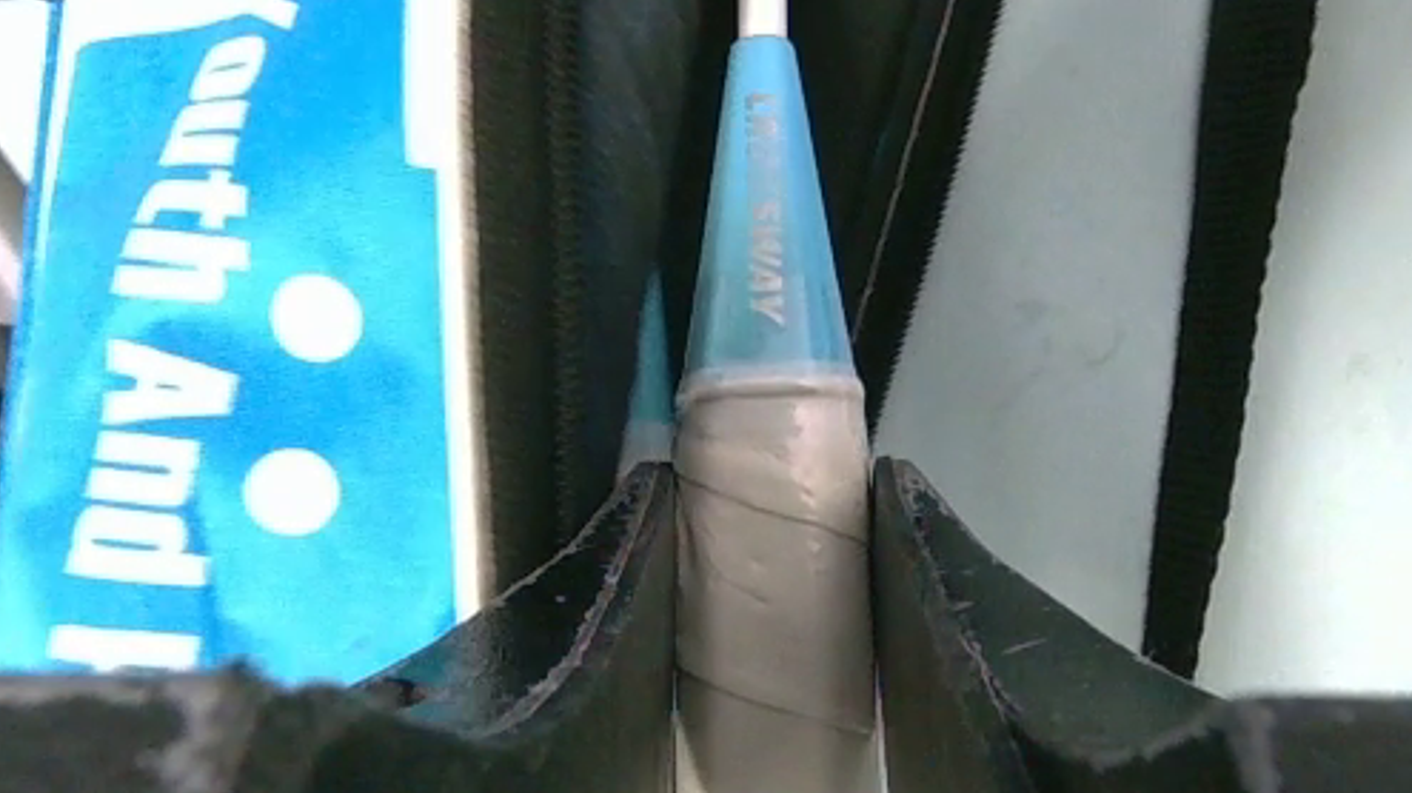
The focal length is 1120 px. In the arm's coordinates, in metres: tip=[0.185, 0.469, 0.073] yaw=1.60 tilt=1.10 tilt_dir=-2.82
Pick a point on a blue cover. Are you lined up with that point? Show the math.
Blue cover: pixel (241, 198)
Where the gripper would land if lowered straight down: (929, 495)
Gap right in the image ≈ -0.061 m
Gap up in the image ≈ 0.040 m
Image right, in the arm's axes = (cos(yaw), sin(yaw)) = (cos(1.60), sin(1.60)) = (-0.029, 1.000)
Image up, in the arm's axes = (-sin(yaw), cos(yaw)) = (-1.000, -0.029)
Move = gap right × image right + gap up × image up = -0.061 × (-0.029, 1.000) + 0.040 × (-1.000, -0.029) = (-0.038, -0.062) m
Target = tip + move = (0.185, 0.469) + (-0.038, -0.062) = (0.147, 0.407) m
Distance to move = √((-0.038)² + (-0.062)²) = 0.073 m
Lined up (within 0.02 m)? 0.073 ≥ 0.02, so no
